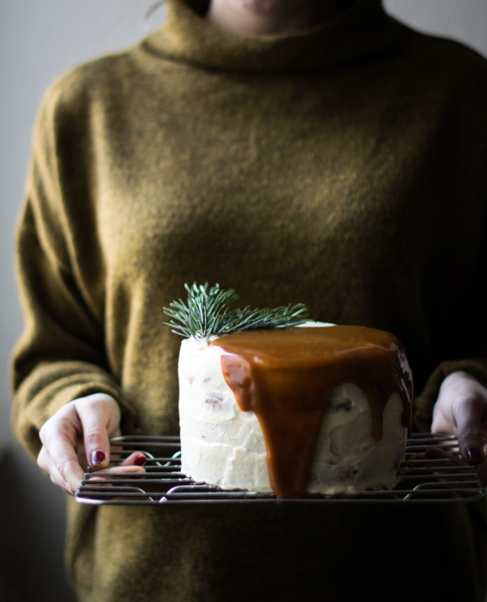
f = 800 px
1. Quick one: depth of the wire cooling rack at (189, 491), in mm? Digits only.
624
